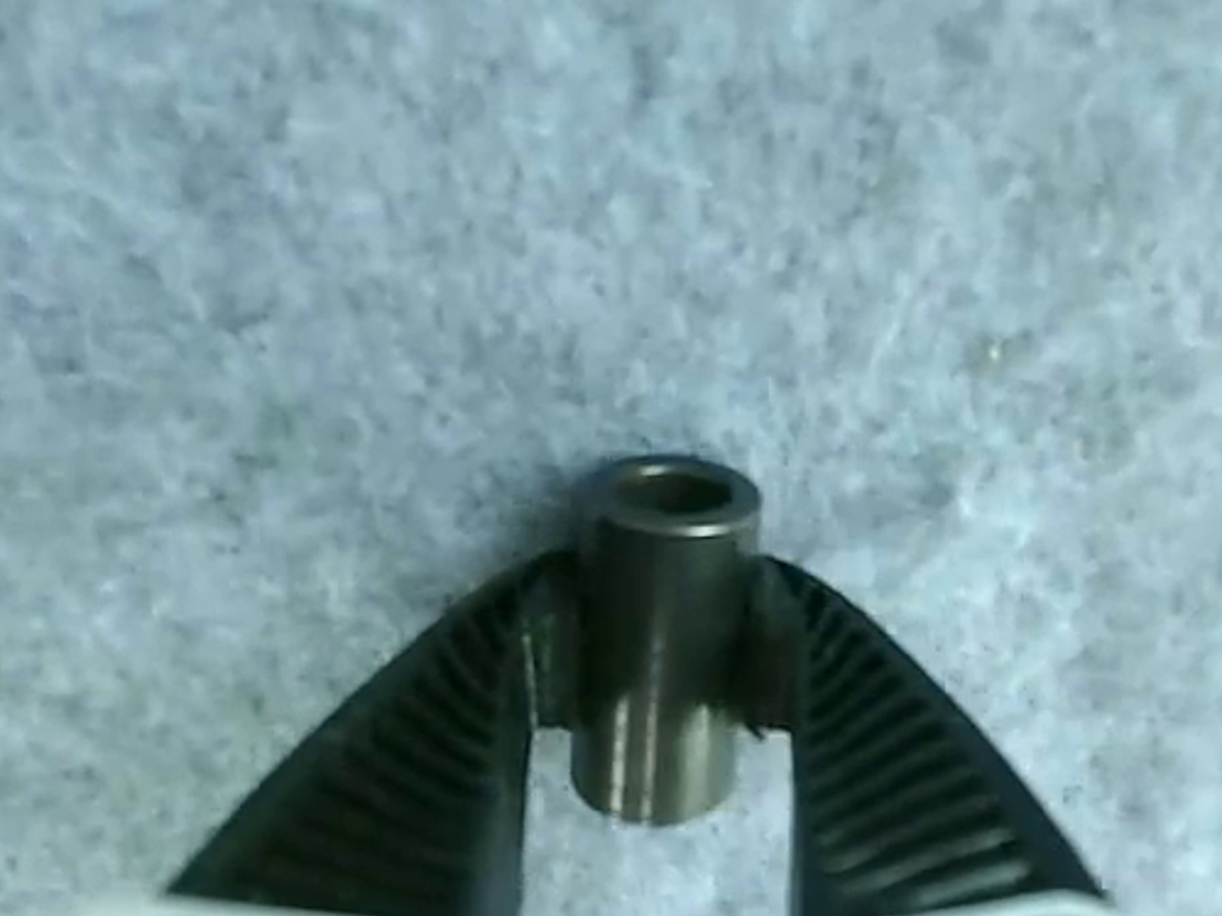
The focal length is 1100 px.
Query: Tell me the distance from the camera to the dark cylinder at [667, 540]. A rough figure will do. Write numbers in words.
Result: Ten centimetres.
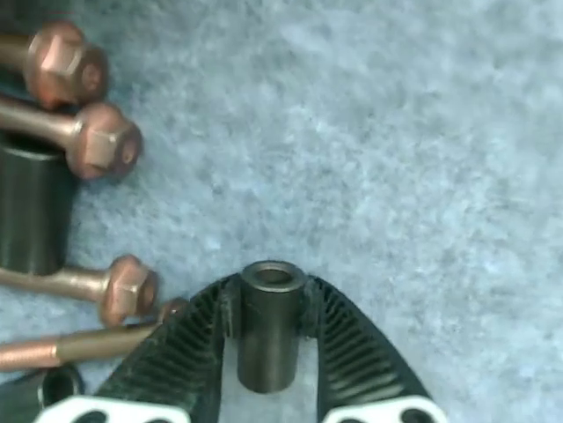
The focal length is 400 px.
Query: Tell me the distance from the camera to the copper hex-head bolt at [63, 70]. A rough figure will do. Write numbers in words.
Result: Nine centimetres.
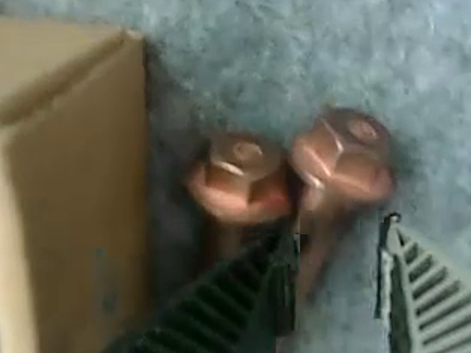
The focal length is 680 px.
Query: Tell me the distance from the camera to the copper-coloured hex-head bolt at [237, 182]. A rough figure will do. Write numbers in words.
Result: Twelve centimetres.
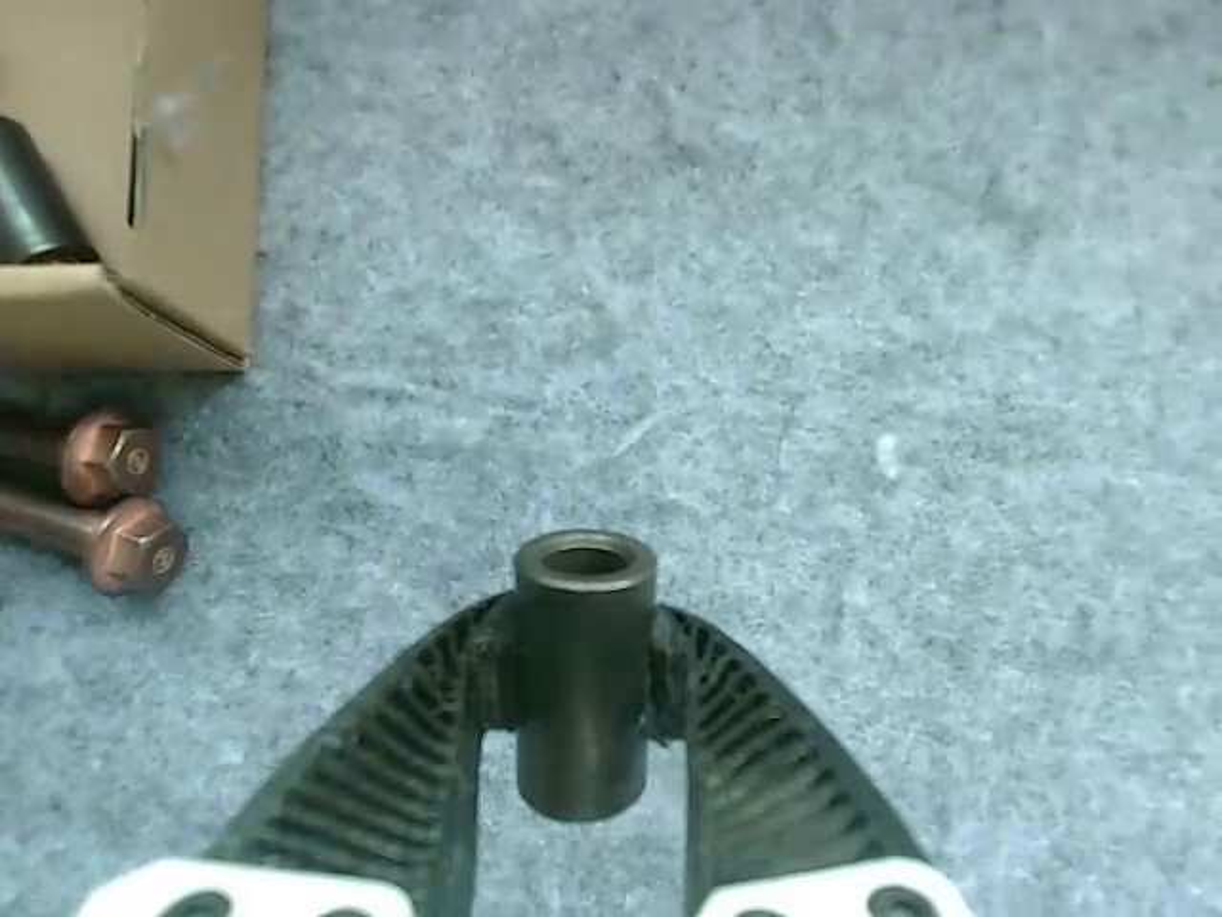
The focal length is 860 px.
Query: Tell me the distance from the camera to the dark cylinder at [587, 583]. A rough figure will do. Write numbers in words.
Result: Ten centimetres.
